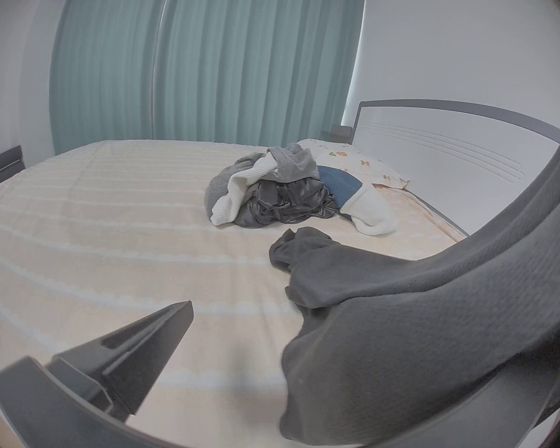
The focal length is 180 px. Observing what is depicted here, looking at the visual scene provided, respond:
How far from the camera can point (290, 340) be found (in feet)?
0.55

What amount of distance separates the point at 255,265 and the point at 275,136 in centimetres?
148.0

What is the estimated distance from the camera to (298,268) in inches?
7.44

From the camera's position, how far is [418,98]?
0.60 m

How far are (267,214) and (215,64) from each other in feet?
5.09

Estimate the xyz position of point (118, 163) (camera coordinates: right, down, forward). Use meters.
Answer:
(-0.638, -0.235, 0.516)

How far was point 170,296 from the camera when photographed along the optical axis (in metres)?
0.18

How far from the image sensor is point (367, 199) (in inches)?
14.25

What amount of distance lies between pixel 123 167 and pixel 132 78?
1.39m

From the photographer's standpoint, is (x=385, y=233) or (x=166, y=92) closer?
(x=385, y=233)

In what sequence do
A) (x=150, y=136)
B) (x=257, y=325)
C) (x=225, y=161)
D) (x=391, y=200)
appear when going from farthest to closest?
(x=150, y=136) > (x=225, y=161) > (x=391, y=200) > (x=257, y=325)

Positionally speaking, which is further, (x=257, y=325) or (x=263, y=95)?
(x=263, y=95)

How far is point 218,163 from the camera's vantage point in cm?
65.5

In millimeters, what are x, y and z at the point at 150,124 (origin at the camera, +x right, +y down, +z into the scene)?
(-1162, -894, 1222)

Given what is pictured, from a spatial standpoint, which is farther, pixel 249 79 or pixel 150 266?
pixel 249 79

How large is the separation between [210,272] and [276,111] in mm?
1525

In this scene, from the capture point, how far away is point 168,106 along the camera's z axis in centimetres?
118.3

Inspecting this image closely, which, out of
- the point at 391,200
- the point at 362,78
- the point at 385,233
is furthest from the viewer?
the point at 362,78

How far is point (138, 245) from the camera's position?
229 mm

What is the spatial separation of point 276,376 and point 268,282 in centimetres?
11.6

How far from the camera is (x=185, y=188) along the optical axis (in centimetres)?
41.6

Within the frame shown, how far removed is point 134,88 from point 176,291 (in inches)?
75.73

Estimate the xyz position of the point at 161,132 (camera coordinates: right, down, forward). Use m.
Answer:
(-1.080, -0.834, 1.297)
